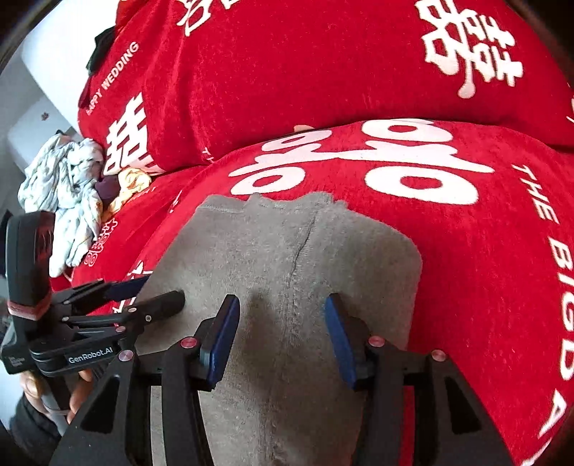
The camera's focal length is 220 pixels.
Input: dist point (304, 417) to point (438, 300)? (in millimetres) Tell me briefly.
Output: 110 millimetres or so.
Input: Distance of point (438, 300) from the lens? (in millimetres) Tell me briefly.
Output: About 116 millimetres from the camera.
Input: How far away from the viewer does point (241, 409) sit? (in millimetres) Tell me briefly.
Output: Maybe 98 millimetres.
